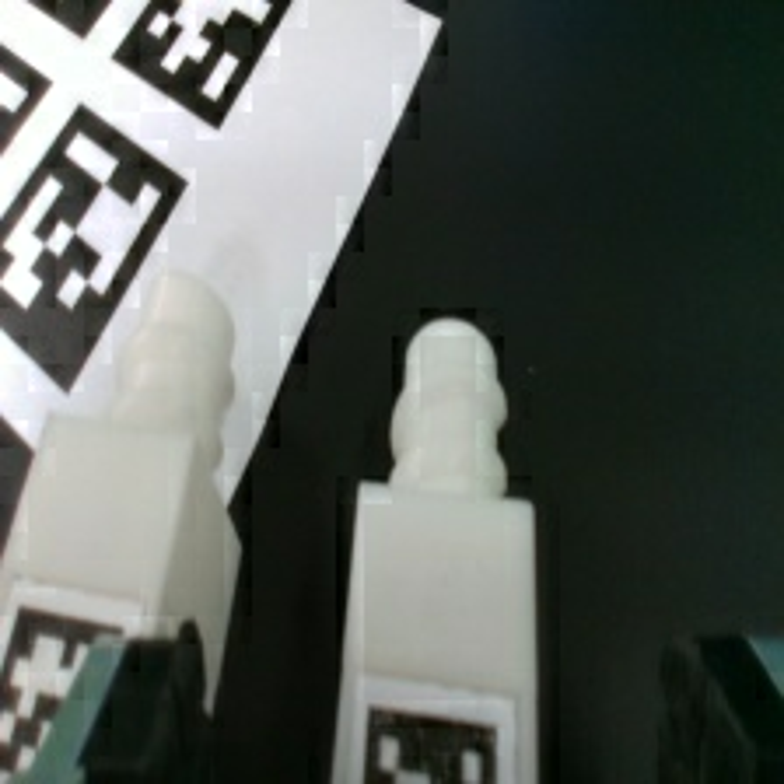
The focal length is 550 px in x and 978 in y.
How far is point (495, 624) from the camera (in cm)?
8.4
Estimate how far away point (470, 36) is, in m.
0.178
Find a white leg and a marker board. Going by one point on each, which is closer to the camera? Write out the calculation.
White leg: pixel (442, 561), depth ~ 8.8 cm
Marker board: pixel (176, 141), depth ~ 17.0 cm
Compare the depths: 8.8 < 17.0
Closer: white leg
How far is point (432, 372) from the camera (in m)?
0.109
